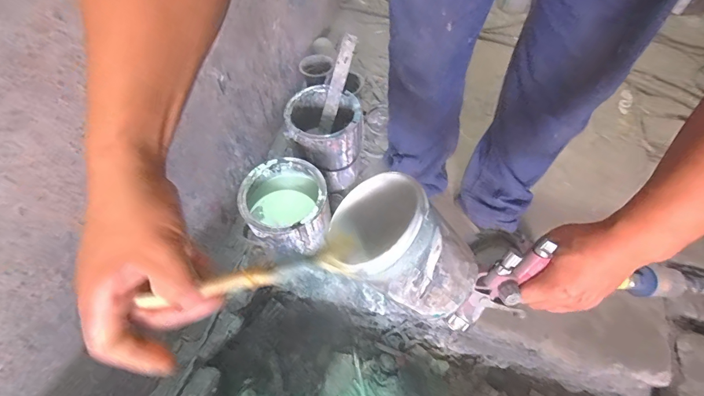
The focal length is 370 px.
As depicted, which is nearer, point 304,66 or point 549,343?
point 549,343

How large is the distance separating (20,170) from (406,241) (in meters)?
0.389

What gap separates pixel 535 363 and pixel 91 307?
87.8 cm

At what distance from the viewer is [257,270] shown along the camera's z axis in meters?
0.277

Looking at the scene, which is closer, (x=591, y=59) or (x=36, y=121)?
(x=36, y=121)

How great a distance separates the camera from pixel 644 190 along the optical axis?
0.334 meters

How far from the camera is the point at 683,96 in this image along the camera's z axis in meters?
1.122

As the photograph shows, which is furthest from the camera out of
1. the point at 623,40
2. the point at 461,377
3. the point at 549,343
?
the point at 461,377

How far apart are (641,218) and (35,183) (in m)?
0.591

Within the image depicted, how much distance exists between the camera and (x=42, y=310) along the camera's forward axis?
425 mm

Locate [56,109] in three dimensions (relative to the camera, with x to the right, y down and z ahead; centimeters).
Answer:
(-31.4, -9.4, 39.0)

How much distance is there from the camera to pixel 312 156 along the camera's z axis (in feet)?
2.734

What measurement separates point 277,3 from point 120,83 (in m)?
0.747

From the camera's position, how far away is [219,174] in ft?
2.581

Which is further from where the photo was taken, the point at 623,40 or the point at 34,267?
the point at 623,40

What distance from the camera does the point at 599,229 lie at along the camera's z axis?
0.347m

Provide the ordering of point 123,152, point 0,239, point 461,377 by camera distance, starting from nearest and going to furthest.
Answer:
point 123,152 < point 0,239 < point 461,377

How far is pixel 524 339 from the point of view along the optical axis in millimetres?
744

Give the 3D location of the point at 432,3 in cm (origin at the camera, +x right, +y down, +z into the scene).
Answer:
(10.5, -25.4, 47.8)

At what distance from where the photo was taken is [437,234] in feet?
0.943

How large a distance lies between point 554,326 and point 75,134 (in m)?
0.854

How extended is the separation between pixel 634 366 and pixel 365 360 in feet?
1.861

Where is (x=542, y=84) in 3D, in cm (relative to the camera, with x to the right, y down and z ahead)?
(28.8, -17.3, 55.5)
